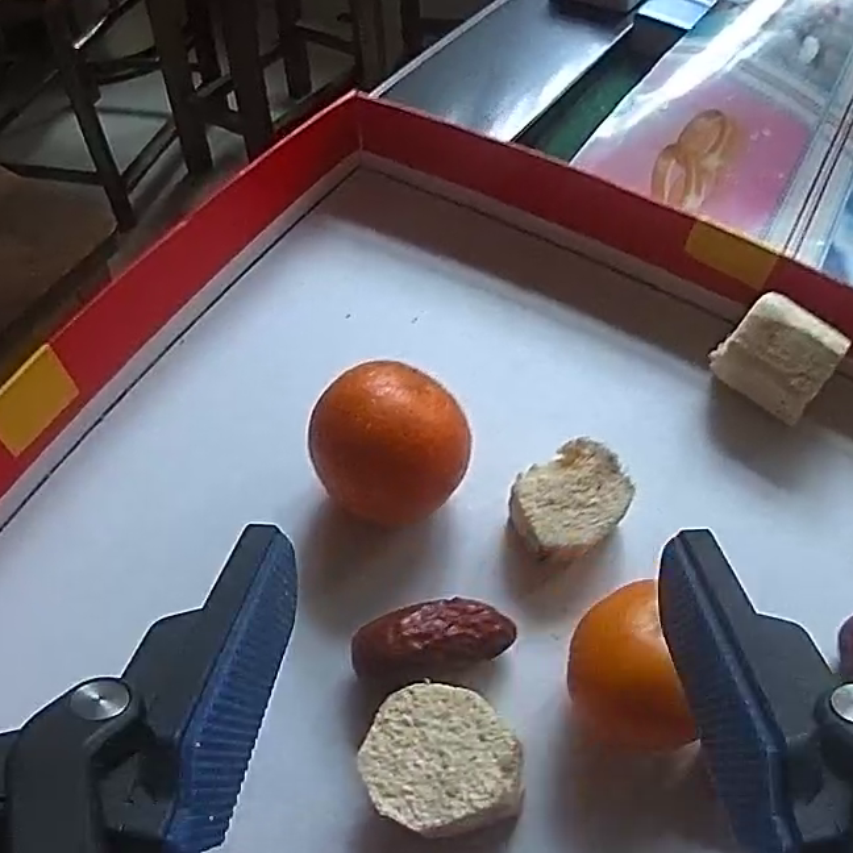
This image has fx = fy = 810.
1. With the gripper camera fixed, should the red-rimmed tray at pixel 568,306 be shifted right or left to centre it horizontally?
left
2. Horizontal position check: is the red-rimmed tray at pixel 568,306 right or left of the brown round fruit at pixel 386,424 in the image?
right
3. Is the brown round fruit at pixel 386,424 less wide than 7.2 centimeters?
Yes
